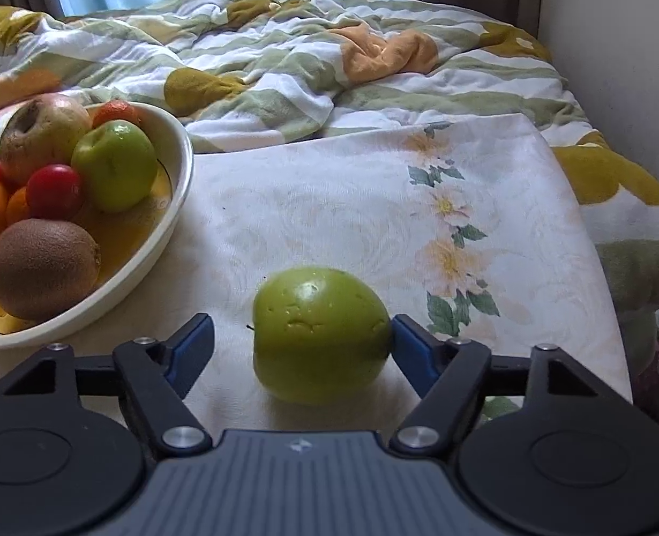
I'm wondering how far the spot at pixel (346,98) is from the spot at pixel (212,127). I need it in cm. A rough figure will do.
28 cm
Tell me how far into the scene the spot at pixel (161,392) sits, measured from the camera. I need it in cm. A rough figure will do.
7 cm
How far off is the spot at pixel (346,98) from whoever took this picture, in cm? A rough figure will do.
64 cm
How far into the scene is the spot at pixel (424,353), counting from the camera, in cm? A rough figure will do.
11 cm
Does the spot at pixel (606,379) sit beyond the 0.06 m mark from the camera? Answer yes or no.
Yes
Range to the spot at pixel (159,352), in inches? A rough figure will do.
4 in
